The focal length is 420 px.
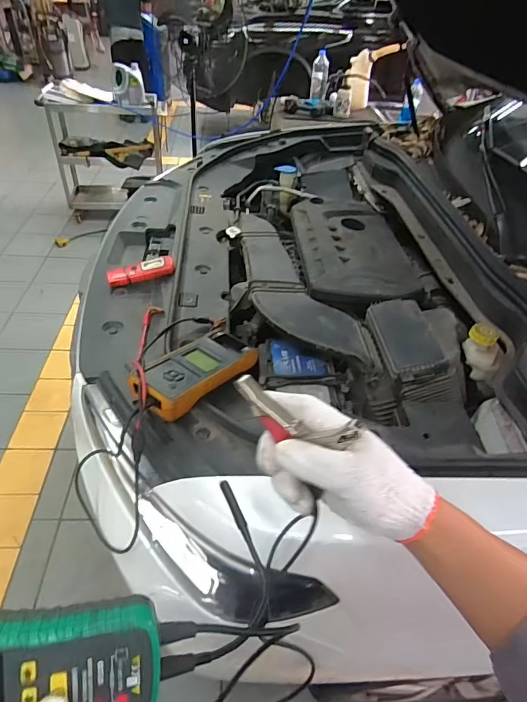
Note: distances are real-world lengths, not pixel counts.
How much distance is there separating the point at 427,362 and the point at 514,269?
40.1cm

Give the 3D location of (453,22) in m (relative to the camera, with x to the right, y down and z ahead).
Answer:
(0.680, -1.179, 1.528)

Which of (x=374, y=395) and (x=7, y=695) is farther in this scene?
(x=374, y=395)

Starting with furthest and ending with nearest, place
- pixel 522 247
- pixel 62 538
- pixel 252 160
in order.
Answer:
pixel 252 160
pixel 62 538
pixel 522 247

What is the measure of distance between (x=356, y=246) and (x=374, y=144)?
633 millimetres

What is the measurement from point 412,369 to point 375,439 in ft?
1.795

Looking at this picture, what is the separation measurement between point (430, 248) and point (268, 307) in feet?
1.960

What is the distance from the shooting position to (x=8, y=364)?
7.412 feet

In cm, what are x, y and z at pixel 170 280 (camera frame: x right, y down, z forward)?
(-22.8, -17.2, 101.7)

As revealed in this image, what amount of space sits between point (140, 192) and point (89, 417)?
97.0 centimetres

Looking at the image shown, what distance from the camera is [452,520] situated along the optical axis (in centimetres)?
34.4

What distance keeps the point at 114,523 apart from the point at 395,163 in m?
1.519

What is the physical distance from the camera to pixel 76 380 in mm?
808

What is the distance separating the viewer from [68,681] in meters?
0.266

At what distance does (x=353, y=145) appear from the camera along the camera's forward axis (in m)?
1.826

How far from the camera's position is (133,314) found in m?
0.942

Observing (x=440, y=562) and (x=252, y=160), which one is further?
(x=252, y=160)

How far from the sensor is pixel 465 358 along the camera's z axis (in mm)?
932

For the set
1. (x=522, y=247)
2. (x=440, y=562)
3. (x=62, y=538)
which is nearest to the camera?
(x=440, y=562)

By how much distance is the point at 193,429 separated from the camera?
2.241 ft

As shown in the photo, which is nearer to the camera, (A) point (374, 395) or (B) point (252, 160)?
(A) point (374, 395)

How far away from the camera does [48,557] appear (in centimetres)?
148.1

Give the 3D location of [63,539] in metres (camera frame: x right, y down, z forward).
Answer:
(-0.747, 0.703, 1.519)
